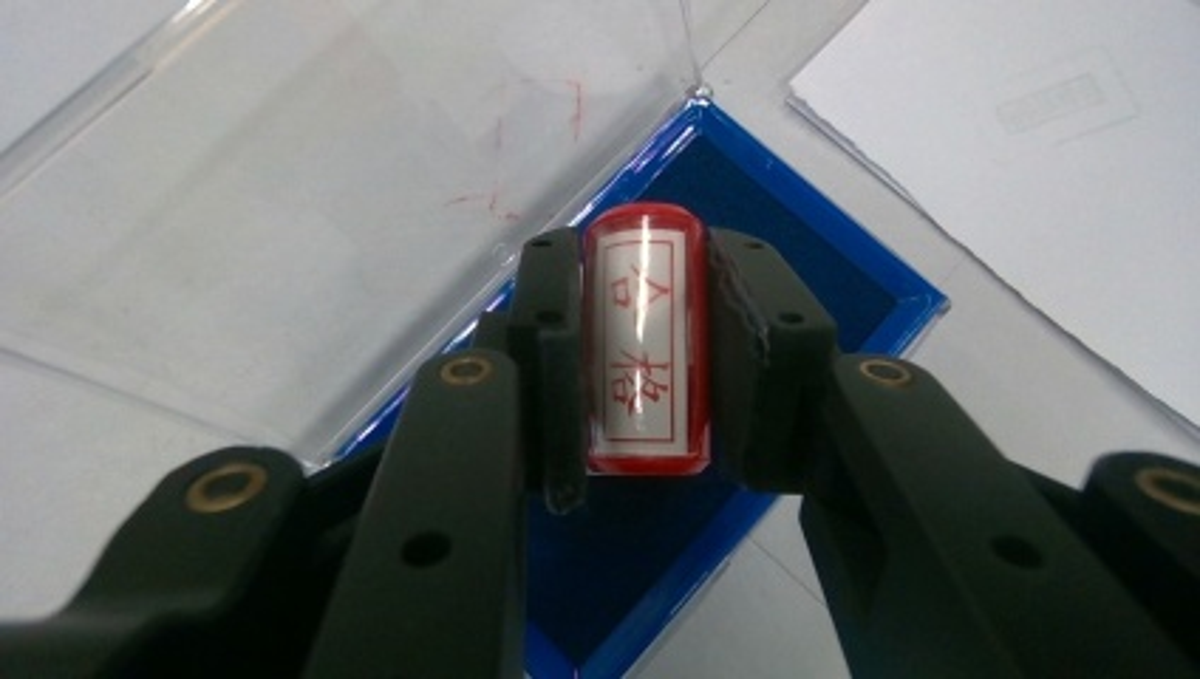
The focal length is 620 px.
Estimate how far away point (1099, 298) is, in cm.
16.5
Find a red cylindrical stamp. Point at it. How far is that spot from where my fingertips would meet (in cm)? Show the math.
Where the fingertips would meet: pixel (627, 313), depth ~ 10.8 cm
Red cylindrical stamp: pixel (643, 340), depth ~ 10.4 cm
Forward = object depth - fingertip depth = 10.4 - 10.8 = -0.4 cm
Right of the fingertips ~ 0.3 cm
Down from the fingertips ~ 0.5 cm
Straight-line distance = sqrt(forward**2 + right**2 + down**2) = sqrt((-0.4)**2 + 0.3**2 + 0.5**2) = 0.7 cm
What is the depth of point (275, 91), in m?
0.18
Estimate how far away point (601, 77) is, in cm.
18.0
